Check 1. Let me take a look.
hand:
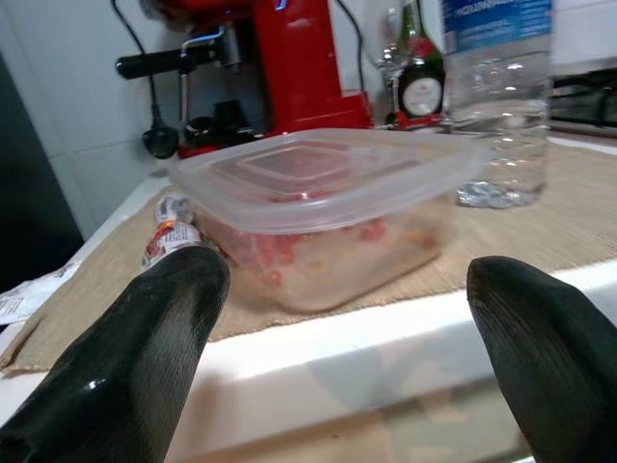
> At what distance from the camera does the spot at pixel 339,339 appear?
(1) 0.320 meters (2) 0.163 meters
(2) 0.163 meters
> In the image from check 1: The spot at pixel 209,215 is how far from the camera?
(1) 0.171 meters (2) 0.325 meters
(1) 0.171 meters
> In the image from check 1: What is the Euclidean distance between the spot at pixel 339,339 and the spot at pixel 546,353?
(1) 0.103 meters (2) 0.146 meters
(1) 0.103 meters
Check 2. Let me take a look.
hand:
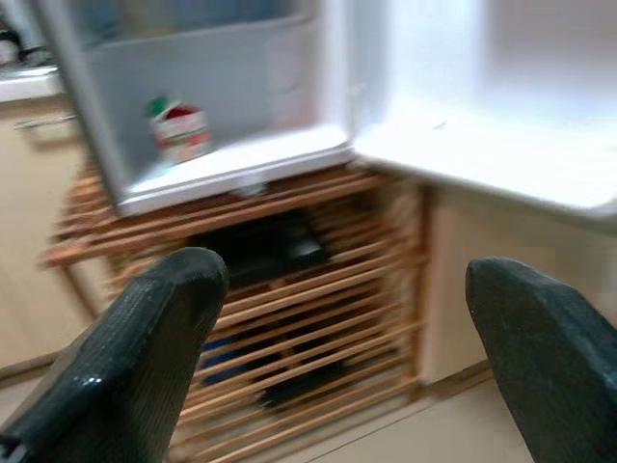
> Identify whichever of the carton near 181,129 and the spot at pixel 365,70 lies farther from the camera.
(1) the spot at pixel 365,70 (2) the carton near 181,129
(2) the carton near 181,129
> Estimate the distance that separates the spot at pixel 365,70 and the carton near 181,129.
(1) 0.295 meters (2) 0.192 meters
(1) 0.295 meters
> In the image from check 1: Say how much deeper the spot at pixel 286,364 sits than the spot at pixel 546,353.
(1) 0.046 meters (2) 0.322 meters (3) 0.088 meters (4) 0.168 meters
(3) 0.088 meters
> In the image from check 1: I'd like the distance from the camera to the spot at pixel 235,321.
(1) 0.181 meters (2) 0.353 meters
(1) 0.181 meters
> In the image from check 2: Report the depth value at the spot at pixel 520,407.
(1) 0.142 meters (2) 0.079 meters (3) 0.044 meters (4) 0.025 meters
(2) 0.079 meters
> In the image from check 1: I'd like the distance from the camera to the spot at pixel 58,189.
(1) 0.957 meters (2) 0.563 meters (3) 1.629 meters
(2) 0.563 meters
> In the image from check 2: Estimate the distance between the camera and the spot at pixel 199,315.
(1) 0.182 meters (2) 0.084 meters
(2) 0.084 meters
